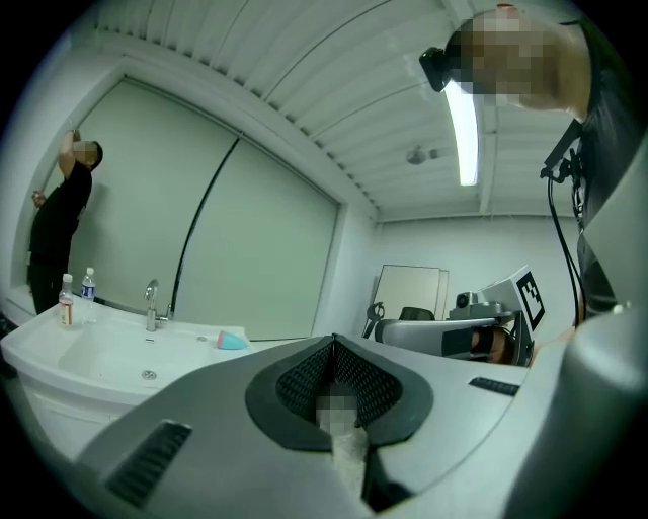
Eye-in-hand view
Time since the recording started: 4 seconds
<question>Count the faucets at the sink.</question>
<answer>One faucet</answer>
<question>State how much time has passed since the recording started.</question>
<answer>4 seconds have passed since the recording started.</answer>
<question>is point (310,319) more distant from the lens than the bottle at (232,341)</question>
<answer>yep</answer>
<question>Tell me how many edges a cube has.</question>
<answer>A cube has 12 edges.</answer>
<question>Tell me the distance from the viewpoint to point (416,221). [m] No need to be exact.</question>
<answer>2.6</answer>
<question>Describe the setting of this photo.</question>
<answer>It is a white-walled room with a sink, a large covered window and a ribbed ceiling.</answer>
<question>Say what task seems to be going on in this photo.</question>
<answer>Operating or testing a robot</answer>
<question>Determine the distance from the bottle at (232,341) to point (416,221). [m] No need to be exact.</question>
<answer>3.0</answer>
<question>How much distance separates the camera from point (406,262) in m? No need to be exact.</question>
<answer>2.5</answer>
